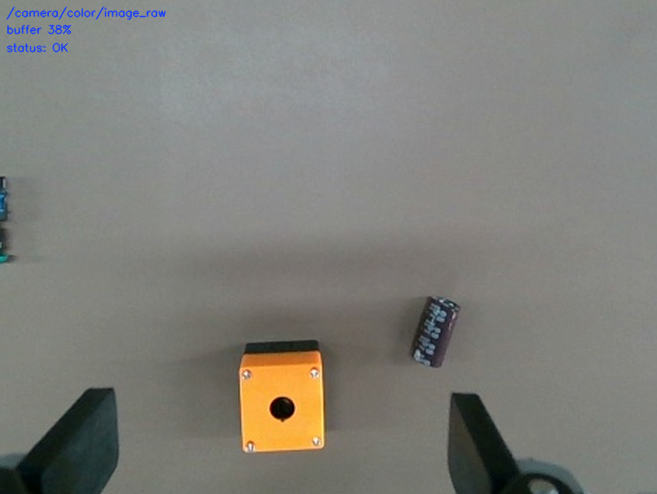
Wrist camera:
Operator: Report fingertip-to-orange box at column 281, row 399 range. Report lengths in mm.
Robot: About 360 millimeters from the orange box at column 281, row 399.
